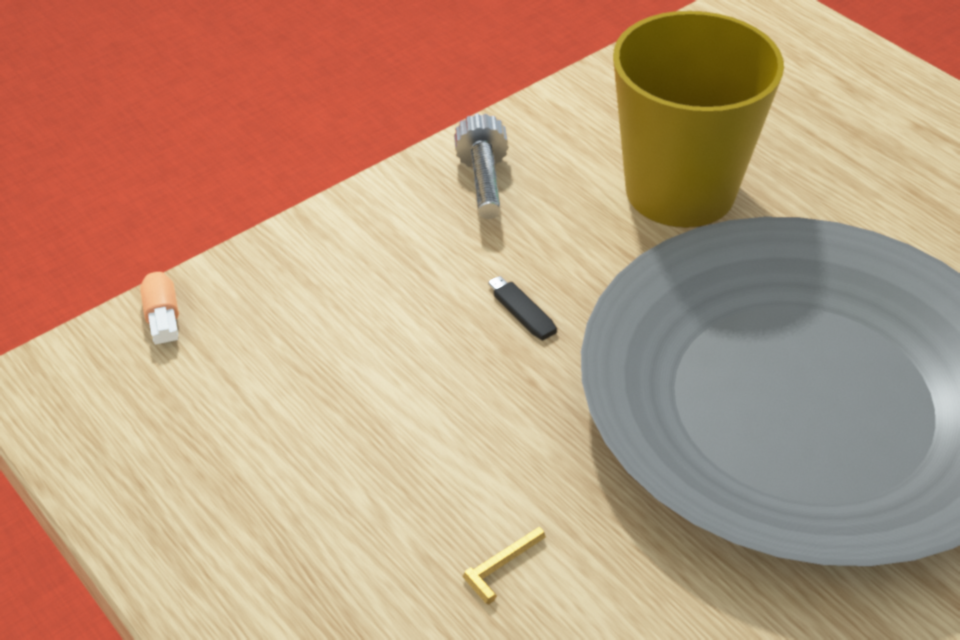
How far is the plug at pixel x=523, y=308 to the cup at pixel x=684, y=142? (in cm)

I get 11.1cm.

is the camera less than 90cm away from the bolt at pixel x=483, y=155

Yes.

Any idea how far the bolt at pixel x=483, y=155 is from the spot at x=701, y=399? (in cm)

Close to 18.4cm.

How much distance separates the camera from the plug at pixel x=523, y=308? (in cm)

Around 64.8cm.

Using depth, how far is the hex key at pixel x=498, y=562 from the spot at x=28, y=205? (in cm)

They're about 146.6cm apart.

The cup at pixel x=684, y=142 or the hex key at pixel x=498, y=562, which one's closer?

It looks like the hex key is nearer.

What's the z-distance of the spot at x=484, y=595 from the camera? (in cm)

Close to 53.8cm.

